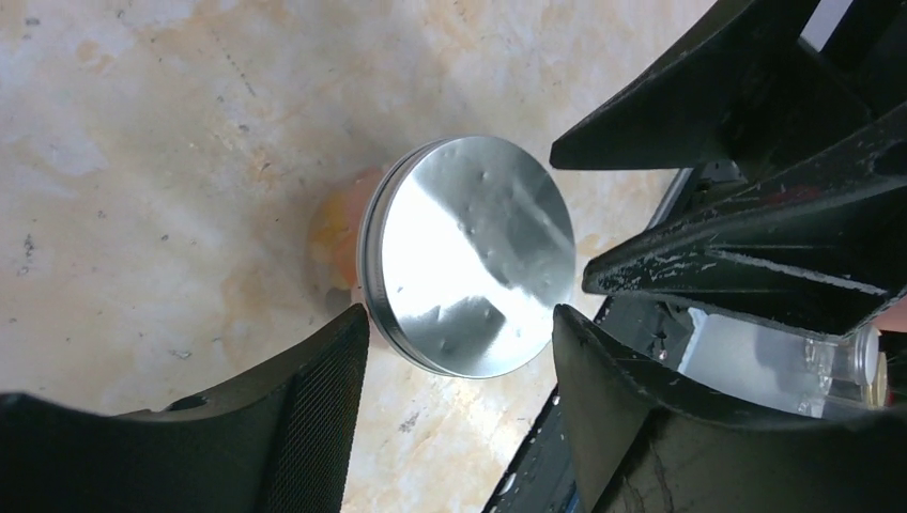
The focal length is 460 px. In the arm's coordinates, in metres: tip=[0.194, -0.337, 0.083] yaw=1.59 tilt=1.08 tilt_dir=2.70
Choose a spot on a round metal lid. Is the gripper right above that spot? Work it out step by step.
Round metal lid: at (467, 248)
Where the gripper would land: (461, 316)
Error right in the picture ≈ 0.000 m
Error up in the picture ≈ 0.022 m
Picture right, in the arm's axes = (cos(yaw), sin(yaw)) = (cos(1.59), sin(1.59)) = (-0.019, 1.000)
Picture up, in the arm's axes = (-sin(yaw), cos(yaw)) = (-1.000, -0.019)
Move = error right × picture right + error up × picture up = 0.000 × (-0.019, 1.000) + 0.022 × (-1.000, -0.019) = (-0.022, 0.000) m
Goal = tip + move = (0.194, -0.337) + (-0.022, 0.000) = (0.172, -0.337) m
Distance to move = √((-0.022)² + 0.000²) = 0.022 m
Lined up (within 0.02 m)? 0.022 ≥ 0.02, so no
